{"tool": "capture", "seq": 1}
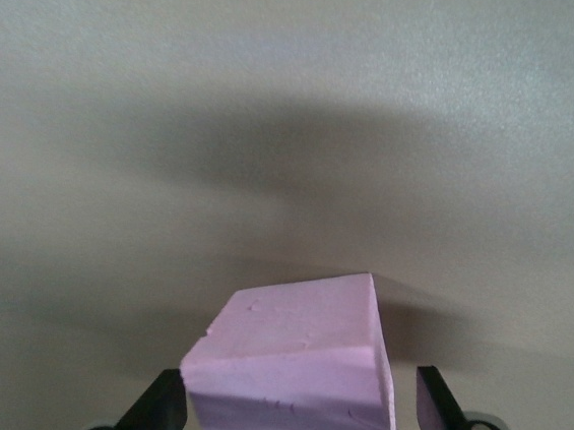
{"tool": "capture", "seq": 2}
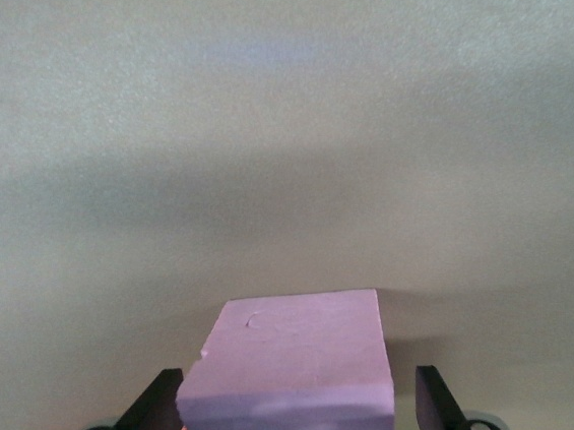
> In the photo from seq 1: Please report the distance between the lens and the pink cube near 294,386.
~11.8 cm
